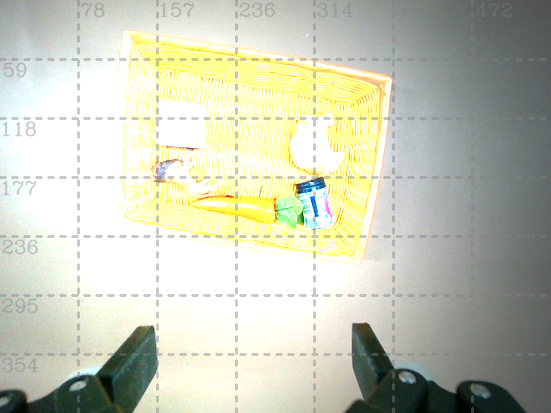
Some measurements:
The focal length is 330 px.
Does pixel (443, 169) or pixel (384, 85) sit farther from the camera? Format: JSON {"value": "pixel (443, 169)"}
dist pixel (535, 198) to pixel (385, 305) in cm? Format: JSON {"value_cm": 32.2}
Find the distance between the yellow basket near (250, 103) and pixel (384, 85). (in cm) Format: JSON {"value_cm": 21.2}
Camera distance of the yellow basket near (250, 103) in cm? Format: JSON {"value_cm": 55.1}
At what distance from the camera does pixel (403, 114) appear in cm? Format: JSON {"value_cm": 55.7}
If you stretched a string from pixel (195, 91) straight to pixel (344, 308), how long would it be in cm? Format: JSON {"value_cm": 45.8}
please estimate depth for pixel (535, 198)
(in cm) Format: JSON {"value_cm": 57.7}
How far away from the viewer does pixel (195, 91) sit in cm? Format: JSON {"value_cm": 54.6}
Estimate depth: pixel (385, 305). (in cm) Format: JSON {"value_cm": 60.4}
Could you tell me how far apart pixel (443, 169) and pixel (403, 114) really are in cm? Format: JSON {"value_cm": 11.8}
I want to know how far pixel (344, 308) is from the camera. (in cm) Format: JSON {"value_cm": 60.4}
